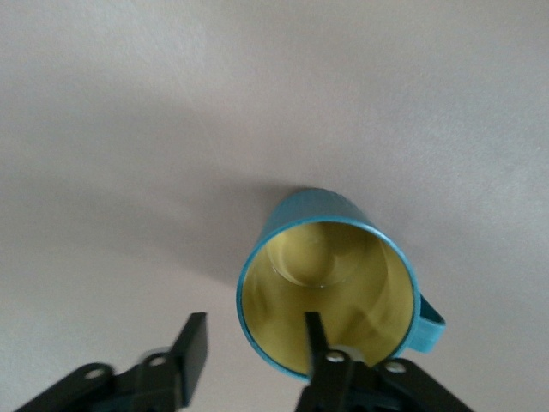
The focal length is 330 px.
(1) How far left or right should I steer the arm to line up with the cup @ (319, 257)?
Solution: right by 4.1 cm
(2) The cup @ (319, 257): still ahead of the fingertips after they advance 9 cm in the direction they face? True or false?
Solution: false
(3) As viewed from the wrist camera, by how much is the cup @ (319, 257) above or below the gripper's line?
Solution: up by 1.7 cm
